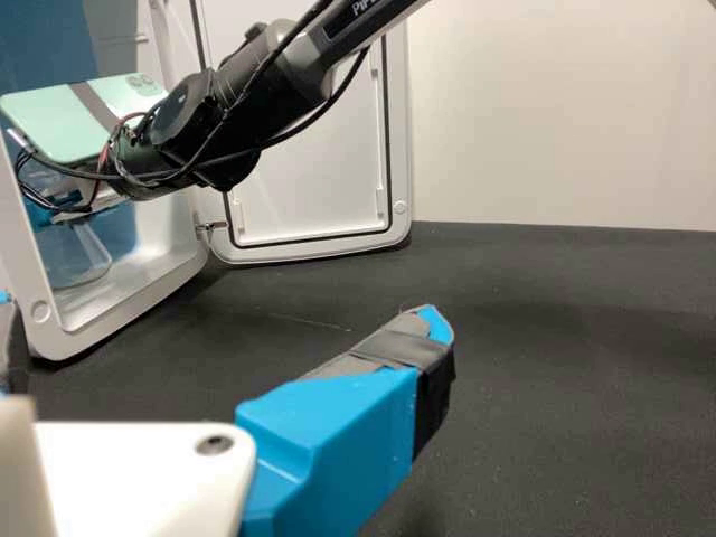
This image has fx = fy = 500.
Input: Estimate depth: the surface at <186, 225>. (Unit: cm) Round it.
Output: 62
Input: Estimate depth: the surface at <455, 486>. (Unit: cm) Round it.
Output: 30
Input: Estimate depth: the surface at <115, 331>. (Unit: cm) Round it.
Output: 51
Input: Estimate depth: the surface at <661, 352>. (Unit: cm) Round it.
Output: 41
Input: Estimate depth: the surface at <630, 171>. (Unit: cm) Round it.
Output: 70
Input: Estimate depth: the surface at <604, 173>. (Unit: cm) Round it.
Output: 71
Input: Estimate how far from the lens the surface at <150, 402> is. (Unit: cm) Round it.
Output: 39
